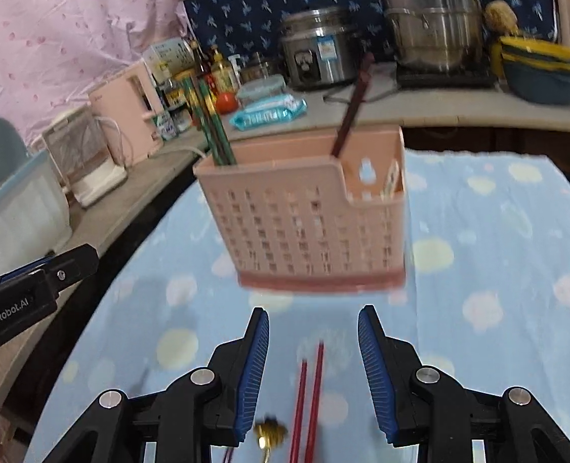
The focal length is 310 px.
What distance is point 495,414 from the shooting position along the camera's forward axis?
0.191 ft

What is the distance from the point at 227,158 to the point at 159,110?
0.533 metres

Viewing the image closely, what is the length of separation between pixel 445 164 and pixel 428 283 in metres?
0.254

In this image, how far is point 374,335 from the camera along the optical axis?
3.81 inches

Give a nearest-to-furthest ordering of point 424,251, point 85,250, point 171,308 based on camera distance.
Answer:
1. point 85,250
2. point 424,251
3. point 171,308

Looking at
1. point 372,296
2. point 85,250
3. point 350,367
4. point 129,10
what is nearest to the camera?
point 85,250

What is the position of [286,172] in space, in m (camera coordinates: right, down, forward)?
(0.001, -0.046, 0.242)

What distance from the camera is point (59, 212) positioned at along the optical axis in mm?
483

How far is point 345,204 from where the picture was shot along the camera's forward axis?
250 millimetres

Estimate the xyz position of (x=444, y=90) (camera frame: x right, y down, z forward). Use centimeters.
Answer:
(40.3, -37.0, 67.9)

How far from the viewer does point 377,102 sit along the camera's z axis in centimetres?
69.1

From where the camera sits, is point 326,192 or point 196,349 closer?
point 326,192

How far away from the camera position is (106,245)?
466 mm

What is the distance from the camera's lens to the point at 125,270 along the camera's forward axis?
0.445m

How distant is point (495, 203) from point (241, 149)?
327mm

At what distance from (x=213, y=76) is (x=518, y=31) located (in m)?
1.054

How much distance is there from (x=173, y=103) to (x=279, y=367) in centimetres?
99.2

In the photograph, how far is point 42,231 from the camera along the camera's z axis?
0.446 meters

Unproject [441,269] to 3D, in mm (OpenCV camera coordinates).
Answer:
(161, 40, 296)

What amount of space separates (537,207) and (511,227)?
0.069 m

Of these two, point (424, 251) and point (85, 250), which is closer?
point (85, 250)

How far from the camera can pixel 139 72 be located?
64.7cm

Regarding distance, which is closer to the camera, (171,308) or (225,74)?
(171,308)
